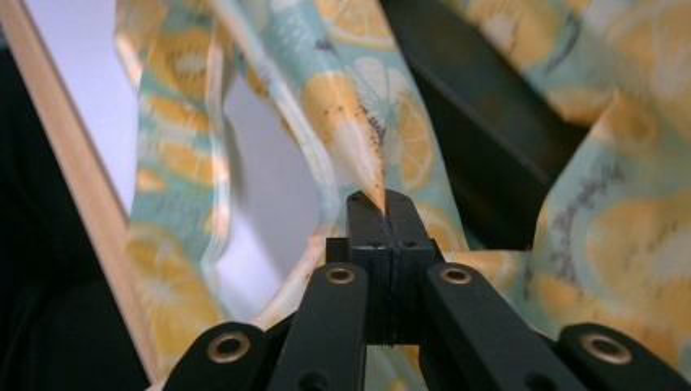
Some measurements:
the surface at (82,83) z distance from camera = 18.1 centimetres.
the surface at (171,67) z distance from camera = 18.0 centimetres.
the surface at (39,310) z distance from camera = 22.7 centimetres.
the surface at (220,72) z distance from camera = 18.2 centimetres.
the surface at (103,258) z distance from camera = 15.9 centimetres.
